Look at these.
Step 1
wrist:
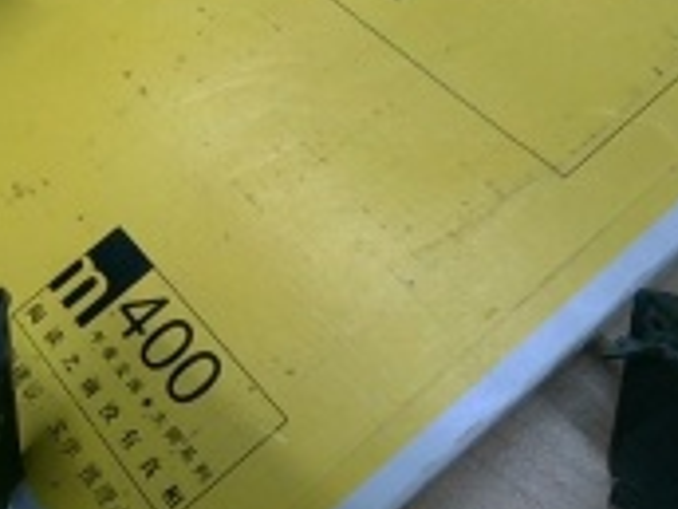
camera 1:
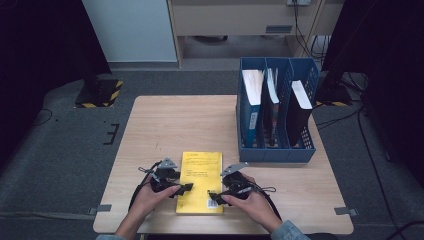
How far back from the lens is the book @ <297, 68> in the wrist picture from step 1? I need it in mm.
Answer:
approximately 111 mm
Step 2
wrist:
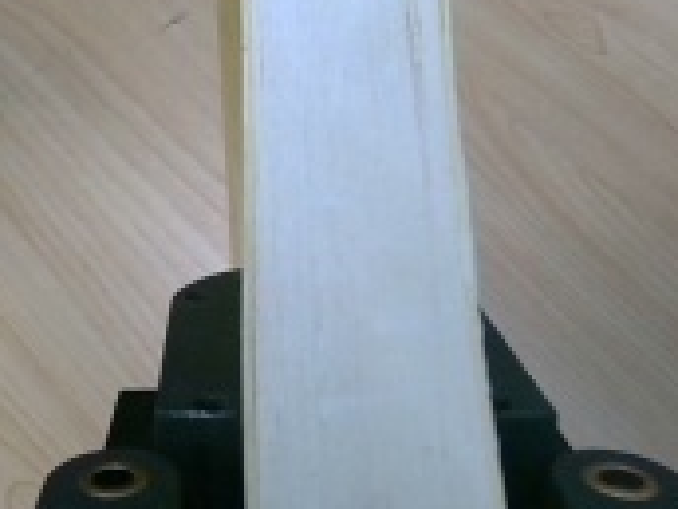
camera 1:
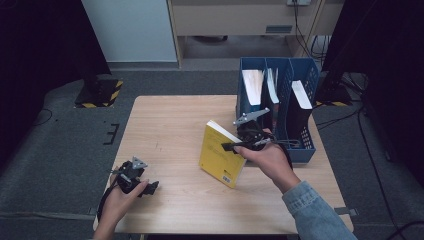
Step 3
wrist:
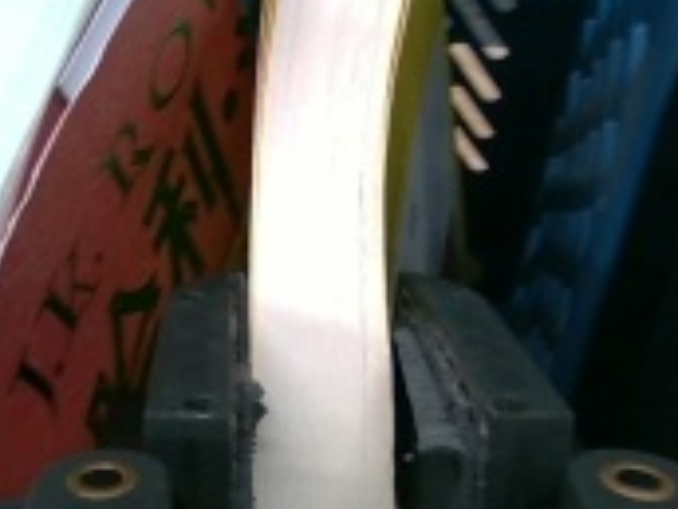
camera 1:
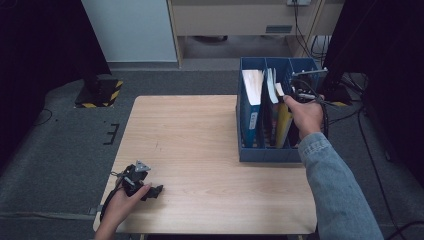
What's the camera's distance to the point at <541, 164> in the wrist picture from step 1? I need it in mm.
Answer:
approximately 110 mm
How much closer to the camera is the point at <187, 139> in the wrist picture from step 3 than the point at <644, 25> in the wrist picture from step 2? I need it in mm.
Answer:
271 mm
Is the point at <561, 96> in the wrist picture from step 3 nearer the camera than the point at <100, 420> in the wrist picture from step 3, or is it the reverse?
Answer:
the point at <100, 420> in the wrist picture from step 3
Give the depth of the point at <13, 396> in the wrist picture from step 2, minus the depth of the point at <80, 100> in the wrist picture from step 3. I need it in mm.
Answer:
214 mm
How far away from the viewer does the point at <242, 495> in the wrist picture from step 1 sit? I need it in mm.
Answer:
approximately 83 mm
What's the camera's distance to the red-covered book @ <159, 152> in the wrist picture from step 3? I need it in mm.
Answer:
approximately 101 mm
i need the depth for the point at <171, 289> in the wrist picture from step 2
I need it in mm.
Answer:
approximately 321 mm
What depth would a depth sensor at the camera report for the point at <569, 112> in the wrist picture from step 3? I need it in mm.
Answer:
approximately 218 mm
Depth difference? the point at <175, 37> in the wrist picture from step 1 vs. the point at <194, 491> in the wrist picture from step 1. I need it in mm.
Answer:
approximately 23 mm
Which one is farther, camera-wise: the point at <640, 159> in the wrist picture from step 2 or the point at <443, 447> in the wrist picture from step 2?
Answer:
the point at <640, 159> in the wrist picture from step 2
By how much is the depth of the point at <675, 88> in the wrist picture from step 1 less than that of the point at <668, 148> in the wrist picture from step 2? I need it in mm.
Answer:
224 mm
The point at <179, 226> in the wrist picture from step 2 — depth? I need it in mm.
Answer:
approximately 335 mm
